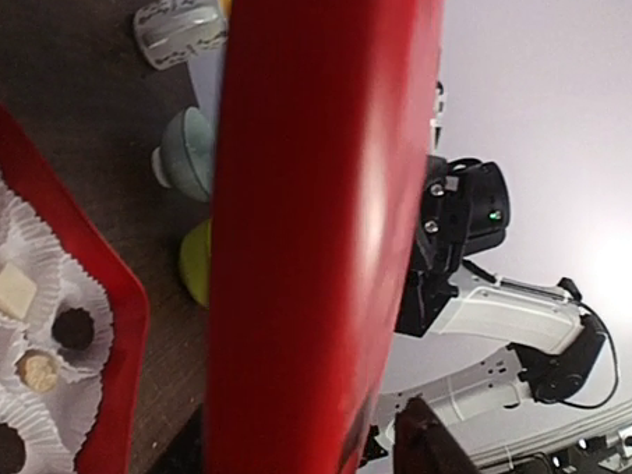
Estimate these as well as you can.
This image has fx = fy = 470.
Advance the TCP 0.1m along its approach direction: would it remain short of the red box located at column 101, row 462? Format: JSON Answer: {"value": false}
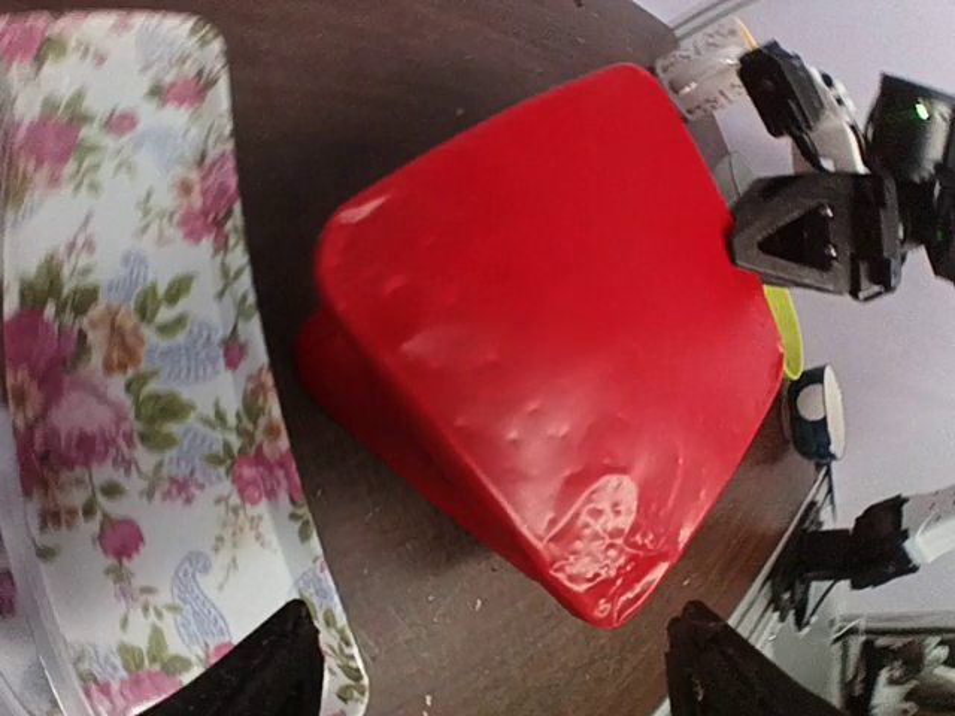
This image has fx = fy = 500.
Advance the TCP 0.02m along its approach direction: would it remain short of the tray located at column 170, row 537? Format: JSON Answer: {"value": true}
